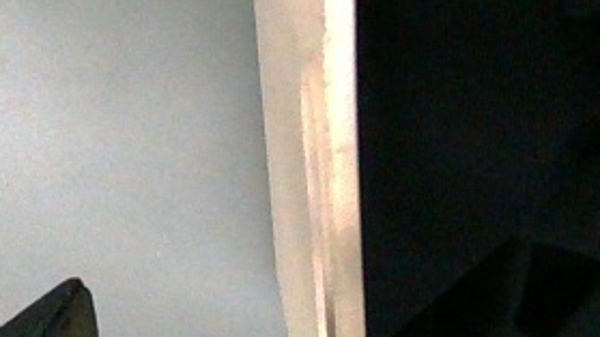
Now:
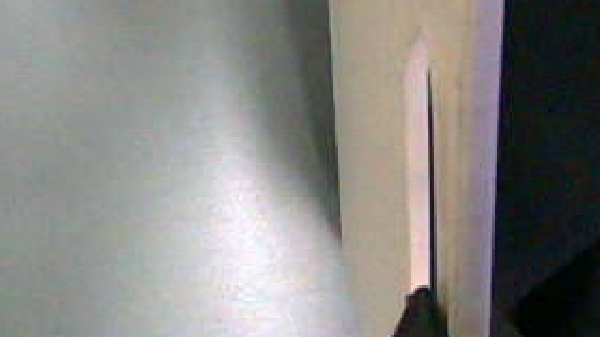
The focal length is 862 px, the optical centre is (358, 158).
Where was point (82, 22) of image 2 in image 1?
out of view
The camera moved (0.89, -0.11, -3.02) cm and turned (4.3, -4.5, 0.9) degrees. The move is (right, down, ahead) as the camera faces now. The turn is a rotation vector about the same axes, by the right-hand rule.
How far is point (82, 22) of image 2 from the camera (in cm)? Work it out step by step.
Match in image 1: out of view, so can't triangulate
Depth by eye ≈ 32.3 cm
